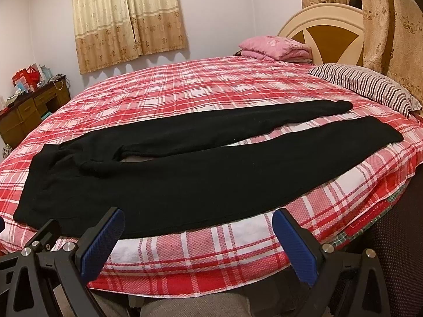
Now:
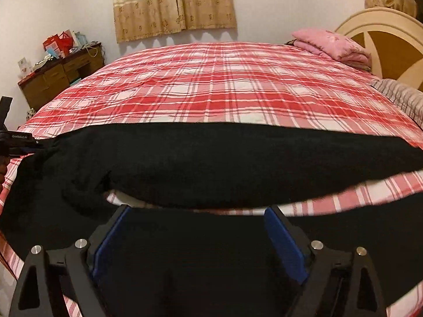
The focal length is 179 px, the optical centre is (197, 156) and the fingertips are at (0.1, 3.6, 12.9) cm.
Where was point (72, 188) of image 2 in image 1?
[93, 162]
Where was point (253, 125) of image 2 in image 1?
[207, 111]
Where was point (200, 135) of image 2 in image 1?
[175, 120]
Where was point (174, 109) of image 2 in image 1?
[151, 113]
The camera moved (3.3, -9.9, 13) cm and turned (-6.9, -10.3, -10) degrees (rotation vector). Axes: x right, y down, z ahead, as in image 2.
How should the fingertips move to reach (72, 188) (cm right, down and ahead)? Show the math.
Same point in image 1: (93, 162)
Lens distortion: too large to triangulate
Depth by eye: about 19.8 cm
Right of the camera: about -17.2 cm
Down from the camera: about 4.4 cm
Offset = (right, down, depth) - fingertips = (-17.2, 4.4, 19.8) - (0.1, 3.6, 12.9) = (-17.3, 0.8, 6.9) cm
Between the fingers? no
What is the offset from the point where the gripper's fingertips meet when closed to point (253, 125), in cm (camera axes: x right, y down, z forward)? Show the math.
Same point in image 1: (207, 111)
Lens distortion: small
Corrected for the turn = (207, 111) rotated by (6.9, 10.3, 10) degrees = (251, 91)
Parallax in y = 91 - 125 = -34 px
Pixels from centre = 91 - 156 = -65 px
Depth = (focal length * move down - pixels from centre * move ahead) / parallax = (179 * (-9.9) - (-65) * 13) / (-34) = (-1772.1 - (-845)) / (-34) = -927.1 / (-34) = 27.3 cm
Right of the camera: about 8.8 cm
Down from the camera: about -5.0 cm
Offset = (right, down, depth) - fingertips = (8.8, -5.0, 27.3) - (0.1, 3.6, 12.9) = (8.7, -8.6, 14.4) cm
Between the fingers? no
